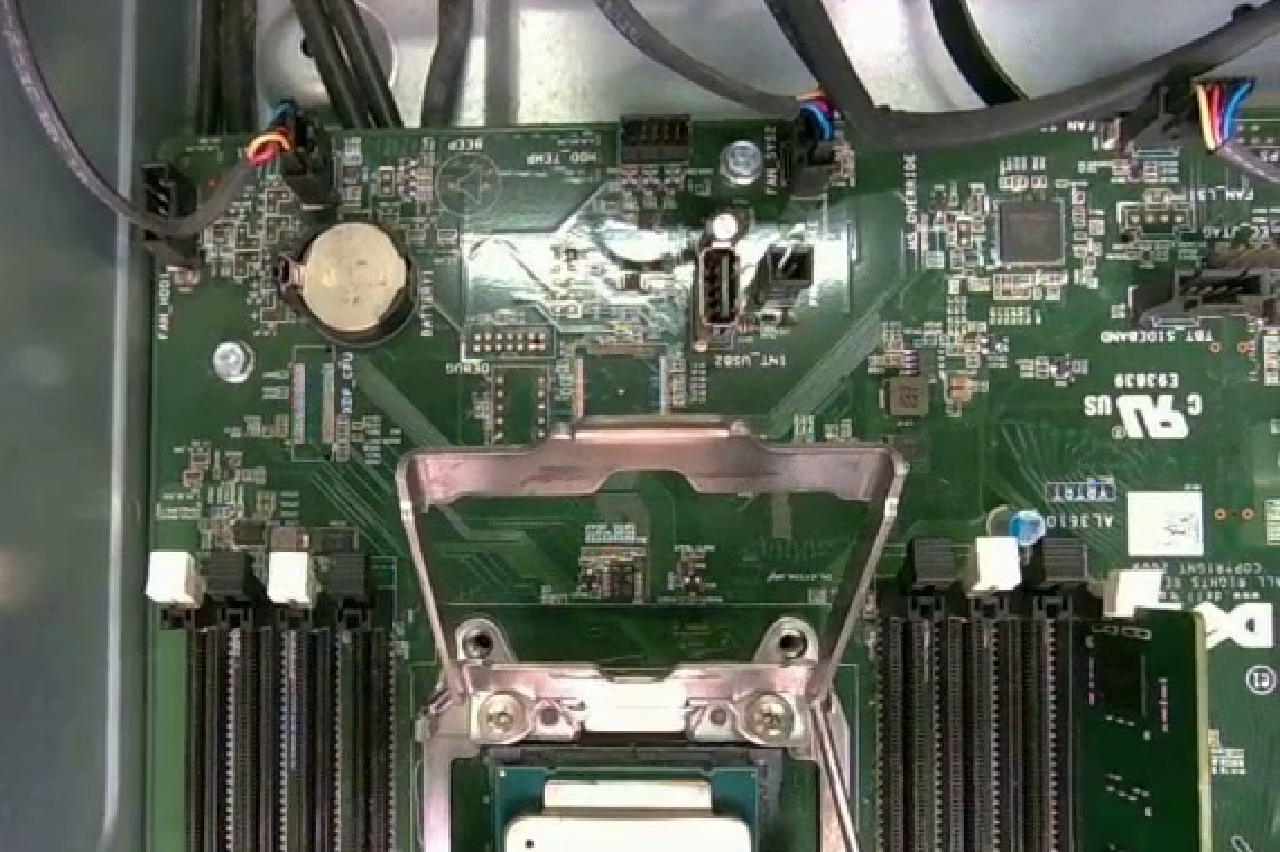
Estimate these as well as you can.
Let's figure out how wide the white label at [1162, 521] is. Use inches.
Roughly 0.5 inches
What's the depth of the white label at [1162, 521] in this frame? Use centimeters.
Roughly 15.6 centimeters
